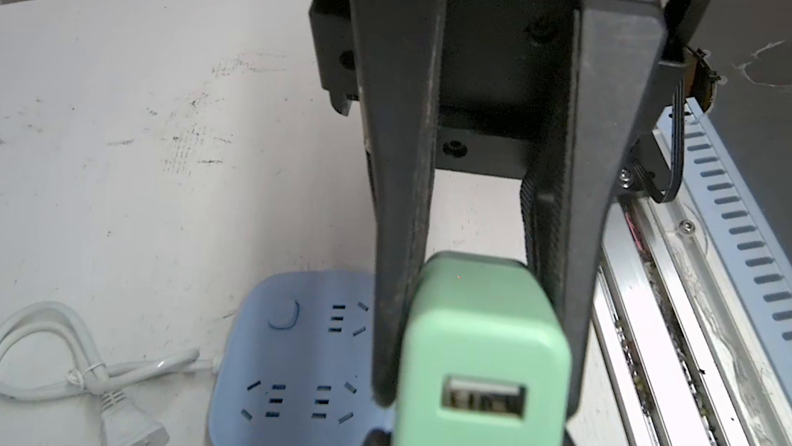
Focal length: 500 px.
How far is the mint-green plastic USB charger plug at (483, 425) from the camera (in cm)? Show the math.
Physical span ≈ 2.5 cm
Edge pixels: (396, 415), (562, 434)
Span in the image = sqrt((562 - 396)^2 + (434 - 415)^2) = 167 px
Distance = focal length * physical span / span in the image = 500 * 2.5 / 167 = 7.5 cm
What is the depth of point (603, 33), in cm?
10.8
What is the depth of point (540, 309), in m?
0.082
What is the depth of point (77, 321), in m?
0.316
